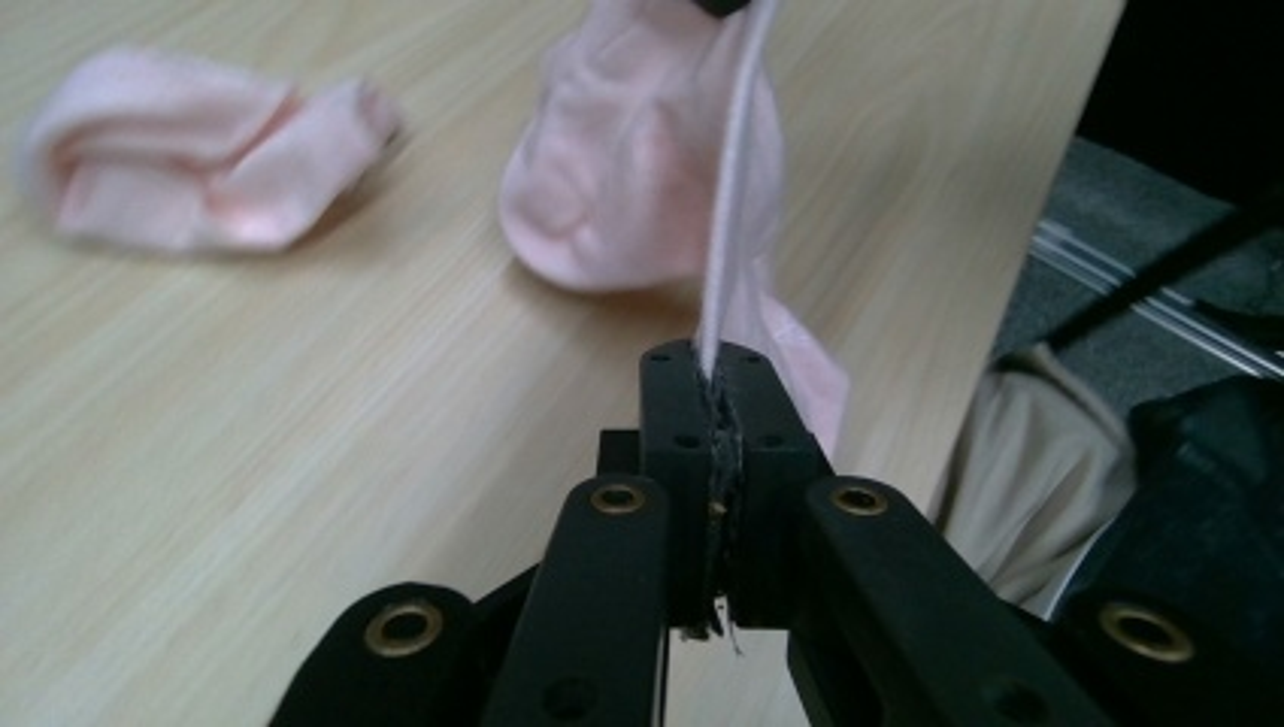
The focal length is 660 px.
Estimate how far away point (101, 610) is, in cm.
14.1
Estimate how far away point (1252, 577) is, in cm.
19.8
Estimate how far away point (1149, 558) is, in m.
0.203
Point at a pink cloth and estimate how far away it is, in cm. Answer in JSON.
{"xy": [180, 159], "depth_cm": 17.3}
